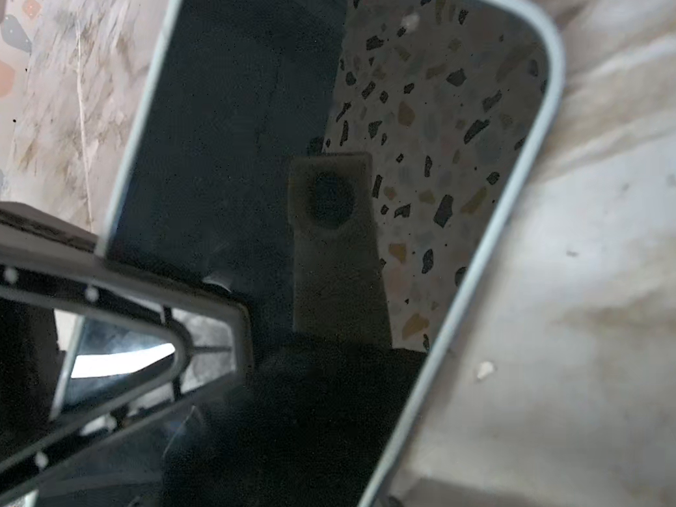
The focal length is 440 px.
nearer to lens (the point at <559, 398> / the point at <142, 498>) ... The point at <559, 398>.
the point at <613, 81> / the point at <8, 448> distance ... 130 millimeters.
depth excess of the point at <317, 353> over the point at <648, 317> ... 28 millimeters.
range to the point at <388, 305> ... 102 millimeters.
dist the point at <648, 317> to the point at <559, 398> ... 18 millimeters.
